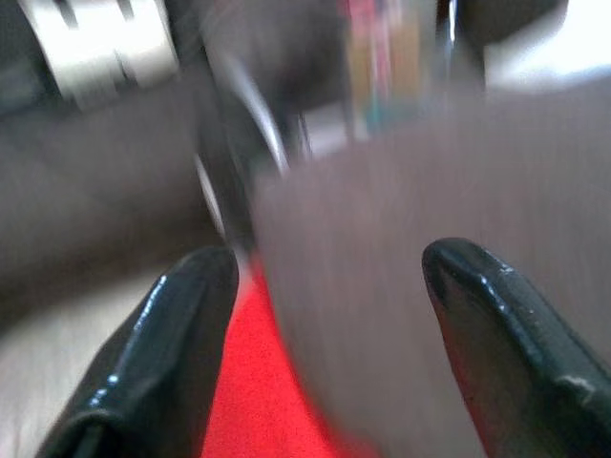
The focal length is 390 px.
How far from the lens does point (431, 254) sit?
96mm

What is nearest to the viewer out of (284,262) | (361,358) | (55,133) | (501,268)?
(501,268)

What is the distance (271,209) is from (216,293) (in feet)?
0.852

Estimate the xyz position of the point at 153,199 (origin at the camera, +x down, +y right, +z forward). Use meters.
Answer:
(-0.056, -0.316, 0.807)

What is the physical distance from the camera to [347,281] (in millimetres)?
274

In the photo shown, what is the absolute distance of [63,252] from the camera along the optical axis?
83.4 cm

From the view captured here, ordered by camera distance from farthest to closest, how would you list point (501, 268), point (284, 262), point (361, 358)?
point (284, 262) > point (361, 358) > point (501, 268)

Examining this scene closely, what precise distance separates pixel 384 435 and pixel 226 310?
0.767ft

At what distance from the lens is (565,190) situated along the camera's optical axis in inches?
11.26

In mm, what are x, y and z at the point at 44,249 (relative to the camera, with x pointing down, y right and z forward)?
(49, -553, 818)

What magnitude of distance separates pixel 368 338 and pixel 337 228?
8.2 centimetres

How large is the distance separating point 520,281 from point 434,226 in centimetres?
21.2

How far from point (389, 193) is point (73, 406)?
0.263 metres

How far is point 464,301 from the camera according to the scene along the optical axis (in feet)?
0.260

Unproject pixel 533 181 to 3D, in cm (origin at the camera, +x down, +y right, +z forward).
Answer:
(-3.4, 17.3, 28.9)

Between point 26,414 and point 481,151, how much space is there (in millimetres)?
1016

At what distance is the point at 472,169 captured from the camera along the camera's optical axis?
297mm

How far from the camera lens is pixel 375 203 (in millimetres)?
291

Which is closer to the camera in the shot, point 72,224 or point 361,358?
point 361,358

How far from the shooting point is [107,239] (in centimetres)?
84.4

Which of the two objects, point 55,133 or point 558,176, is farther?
point 55,133

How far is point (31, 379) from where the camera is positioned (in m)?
0.884

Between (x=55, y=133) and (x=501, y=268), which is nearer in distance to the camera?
(x=501, y=268)
